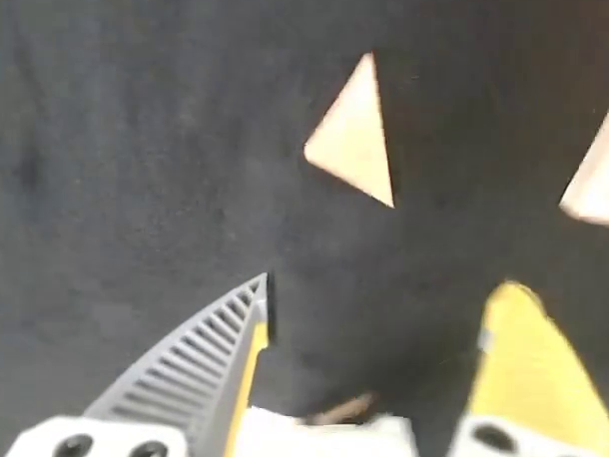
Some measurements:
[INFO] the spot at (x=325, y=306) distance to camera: 18.5 centimetres
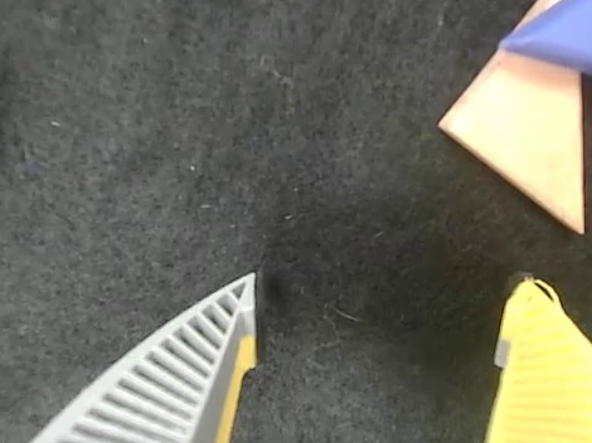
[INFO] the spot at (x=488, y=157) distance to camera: 11.3 centimetres
